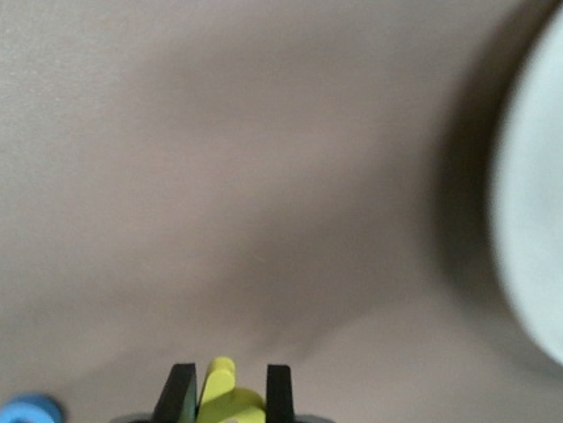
Pixel (272, 206) is at a depth of 20cm.
The scene depth at pixel (152, 283) is 20cm.
The distance from pixel (272, 206) to pixel (73, 274) is 8cm.
Measured point to point, pixel (519, 261) and pixel (67, 414) are 19cm apart.
